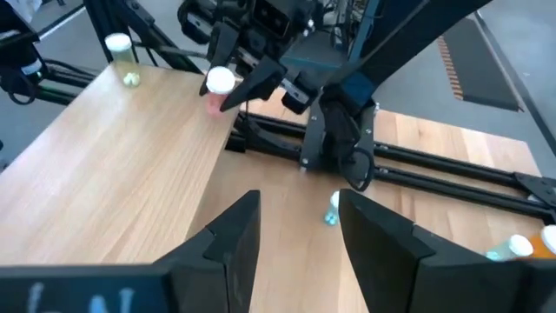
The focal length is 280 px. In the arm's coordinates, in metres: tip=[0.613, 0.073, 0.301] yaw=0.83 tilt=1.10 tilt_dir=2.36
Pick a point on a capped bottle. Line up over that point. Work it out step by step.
Capped bottle: at (220, 85)
Where the gripper would land: (272, 309)
Offset right in the image ≈ -0.063 m
Offset up in the image ≈ 0.185 m
Image right, in the arm's axes = (cos(yaw), sin(yaw)) = (cos(0.83), sin(0.83)) = (0.675, 0.738)
Image up, in the arm's axes = (-sin(yaw), cos(yaw)) = (-0.738, 0.675)
Move = offset right × image right + offset up × image up = -0.063 × (0.675, 0.738) + 0.185 × (-0.738, 0.675) = (-0.179, 0.078) m
Target = tip + move = (0.613, 0.073) + (-0.179, 0.078) = (0.434, 0.151) m
Distance to move = √((-0.179)² + 0.078²) = 0.195 m
Lined up already (within 0.02 m)? 0.195 ≥ 0.02, so no
